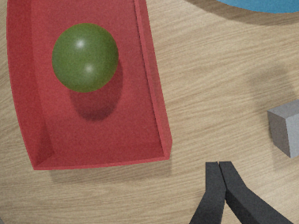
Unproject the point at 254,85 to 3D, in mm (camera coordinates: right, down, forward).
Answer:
(97, -24, 159)

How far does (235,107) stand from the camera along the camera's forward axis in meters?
0.166

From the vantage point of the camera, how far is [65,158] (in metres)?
0.185

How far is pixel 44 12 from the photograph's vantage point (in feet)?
0.591

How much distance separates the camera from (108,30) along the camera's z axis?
0.561 ft

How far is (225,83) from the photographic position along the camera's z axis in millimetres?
164

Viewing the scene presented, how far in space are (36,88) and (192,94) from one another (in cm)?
17.0

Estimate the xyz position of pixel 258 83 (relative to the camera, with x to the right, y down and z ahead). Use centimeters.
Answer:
(10.1, -2.6, 15.8)

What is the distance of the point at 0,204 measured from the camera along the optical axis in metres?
0.273

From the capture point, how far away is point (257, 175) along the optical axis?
0.574 feet

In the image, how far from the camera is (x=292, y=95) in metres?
0.153

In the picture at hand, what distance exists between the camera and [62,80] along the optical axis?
13.5 cm

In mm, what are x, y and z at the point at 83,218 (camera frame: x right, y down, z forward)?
(-95, 144, 228)
